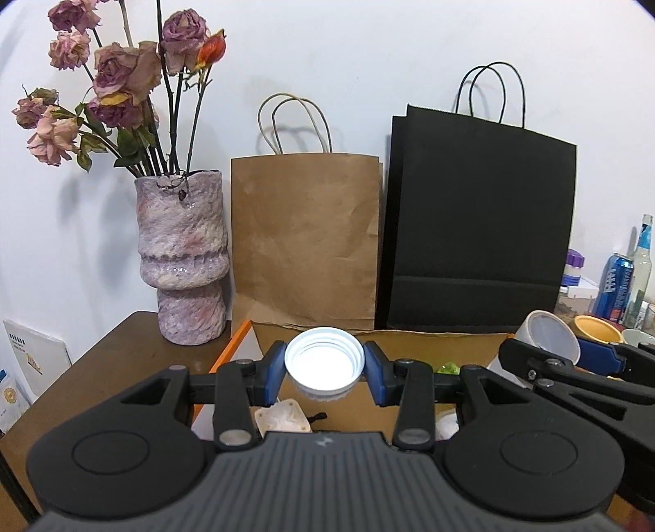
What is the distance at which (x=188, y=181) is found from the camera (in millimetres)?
333

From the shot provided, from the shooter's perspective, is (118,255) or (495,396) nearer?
(495,396)

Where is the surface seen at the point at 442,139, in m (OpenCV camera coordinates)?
(0.135, -0.155, 0.311)

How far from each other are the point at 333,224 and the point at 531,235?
0.869 feet

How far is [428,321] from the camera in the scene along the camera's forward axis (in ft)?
1.222

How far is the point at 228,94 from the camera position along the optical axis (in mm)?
400

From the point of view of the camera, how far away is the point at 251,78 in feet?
1.281

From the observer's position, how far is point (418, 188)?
328mm

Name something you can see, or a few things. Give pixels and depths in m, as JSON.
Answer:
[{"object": "brown paper bag", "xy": [305, 242], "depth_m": 0.399}, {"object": "white screw lid", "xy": [324, 364], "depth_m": 0.142}, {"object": "tape roll", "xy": [549, 334], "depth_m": 0.155}, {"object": "open orange cardboard box", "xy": [229, 348], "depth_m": 0.291}, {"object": "black paper bag", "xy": [479, 229], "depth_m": 0.336}]

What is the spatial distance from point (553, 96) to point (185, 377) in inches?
24.59

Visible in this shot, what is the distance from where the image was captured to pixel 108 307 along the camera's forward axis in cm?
53.9

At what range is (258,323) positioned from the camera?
1.166 feet

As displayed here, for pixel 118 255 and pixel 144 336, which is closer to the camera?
pixel 144 336

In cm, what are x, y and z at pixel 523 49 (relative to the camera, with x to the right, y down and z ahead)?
(34.0, -38.4, 33.3)

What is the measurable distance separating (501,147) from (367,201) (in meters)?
0.191

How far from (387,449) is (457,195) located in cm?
33.2

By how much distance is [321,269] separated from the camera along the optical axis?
15.81 inches
